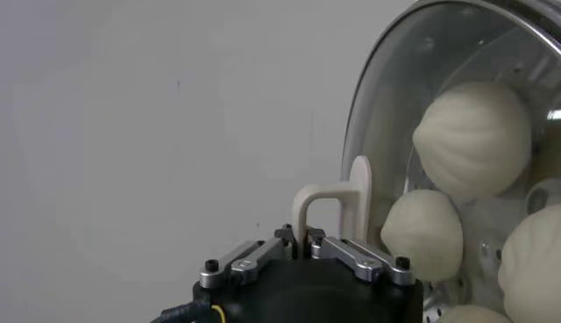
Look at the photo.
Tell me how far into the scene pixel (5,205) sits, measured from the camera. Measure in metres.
That's 0.499 m.
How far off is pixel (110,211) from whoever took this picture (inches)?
The depth is 19.6 in.
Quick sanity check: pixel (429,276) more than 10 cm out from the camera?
Yes.
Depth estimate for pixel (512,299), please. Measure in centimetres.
That's 12.0 cm.
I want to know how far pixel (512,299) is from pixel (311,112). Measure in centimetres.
Around 38.5 cm.
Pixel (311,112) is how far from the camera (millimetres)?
It's roughly 475 mm from the lens.
